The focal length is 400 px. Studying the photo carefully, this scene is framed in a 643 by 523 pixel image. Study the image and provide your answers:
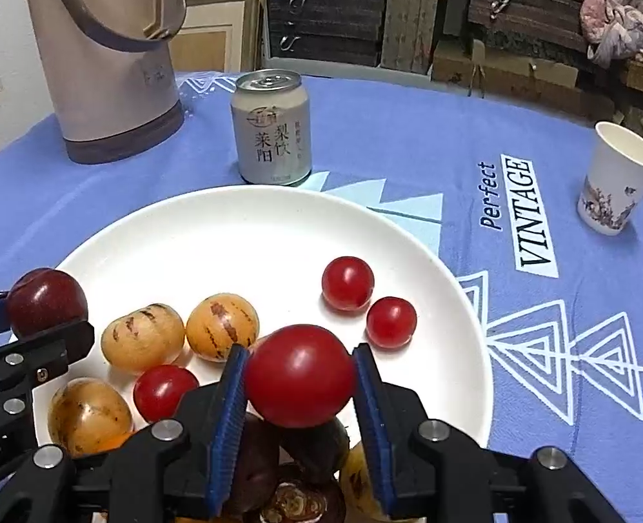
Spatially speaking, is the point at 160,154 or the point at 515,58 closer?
the point at 160,154

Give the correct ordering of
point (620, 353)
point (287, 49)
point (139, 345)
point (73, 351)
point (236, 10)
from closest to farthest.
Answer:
point (73, 351)
point (139, 345)
point (620, 353)
point (236, 10)
point (287, 49)

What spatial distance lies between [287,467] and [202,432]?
2.97 inches

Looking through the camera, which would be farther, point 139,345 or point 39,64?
point 39,64

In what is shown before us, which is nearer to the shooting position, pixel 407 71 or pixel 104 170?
pixel 104 170

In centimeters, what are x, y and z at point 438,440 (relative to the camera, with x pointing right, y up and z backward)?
(2.4, -3.6, -7.2)

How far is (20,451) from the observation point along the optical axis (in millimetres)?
79

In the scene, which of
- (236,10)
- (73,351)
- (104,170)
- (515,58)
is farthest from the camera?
(236,10)

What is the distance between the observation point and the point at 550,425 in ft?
0.59

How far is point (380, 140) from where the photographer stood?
0.39 meters

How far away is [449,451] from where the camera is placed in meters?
0.07

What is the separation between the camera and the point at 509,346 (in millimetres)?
220

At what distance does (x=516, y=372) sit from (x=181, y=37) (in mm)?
1384

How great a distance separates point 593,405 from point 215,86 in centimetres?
55.4

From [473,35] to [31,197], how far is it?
4.029 feet

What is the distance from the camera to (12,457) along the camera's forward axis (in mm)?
76

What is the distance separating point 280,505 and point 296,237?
172 mm

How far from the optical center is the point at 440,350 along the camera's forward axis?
0.20 m

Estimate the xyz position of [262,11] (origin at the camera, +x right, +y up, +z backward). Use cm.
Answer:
(-18.5, 82.4, -111.3)

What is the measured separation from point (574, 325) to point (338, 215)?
0.18 m

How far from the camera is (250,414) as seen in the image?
0.13 m

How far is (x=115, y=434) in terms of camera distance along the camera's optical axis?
14.6 cm

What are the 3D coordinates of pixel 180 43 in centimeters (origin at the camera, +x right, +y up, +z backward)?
(-47.6, 75.3, -115.7)
